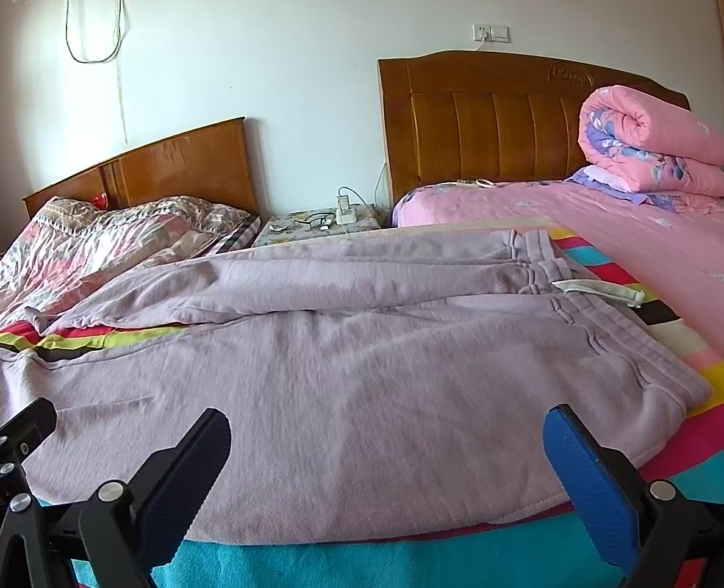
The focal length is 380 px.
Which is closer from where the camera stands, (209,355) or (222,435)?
(222,435)

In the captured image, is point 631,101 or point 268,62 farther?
point 268,62

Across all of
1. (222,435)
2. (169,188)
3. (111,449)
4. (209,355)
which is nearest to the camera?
(222,435)

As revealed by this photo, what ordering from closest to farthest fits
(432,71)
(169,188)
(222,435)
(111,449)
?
(222,435) → (111,449) → (432,71) → (169,188)

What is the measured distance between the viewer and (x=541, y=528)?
16.2 cm

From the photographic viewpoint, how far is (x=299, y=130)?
62.14 inches

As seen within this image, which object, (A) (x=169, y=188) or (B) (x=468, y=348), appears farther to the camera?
(A) (x=169, y=188)

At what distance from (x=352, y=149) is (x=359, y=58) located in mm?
431

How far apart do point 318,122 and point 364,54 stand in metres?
0.38

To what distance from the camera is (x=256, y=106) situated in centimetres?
152.1

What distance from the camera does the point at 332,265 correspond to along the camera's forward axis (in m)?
0.44

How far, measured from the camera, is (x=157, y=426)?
0.892 ft

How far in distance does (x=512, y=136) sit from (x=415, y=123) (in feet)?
1.39

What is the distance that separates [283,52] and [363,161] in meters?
0.65

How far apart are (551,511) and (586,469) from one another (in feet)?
0.45

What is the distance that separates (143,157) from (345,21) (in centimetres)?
113.7

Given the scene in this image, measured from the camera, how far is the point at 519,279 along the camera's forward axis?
376 mm

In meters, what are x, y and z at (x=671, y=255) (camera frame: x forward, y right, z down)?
(0.671, 0.730, -0.101)

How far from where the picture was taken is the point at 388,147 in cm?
150.7

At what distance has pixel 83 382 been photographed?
333 mm

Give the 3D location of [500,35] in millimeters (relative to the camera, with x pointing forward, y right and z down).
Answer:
(1368, 616, -1218)

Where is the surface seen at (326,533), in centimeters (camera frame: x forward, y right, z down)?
(18.0, -2.2, 13.3)

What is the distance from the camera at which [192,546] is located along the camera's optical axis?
0.17 m
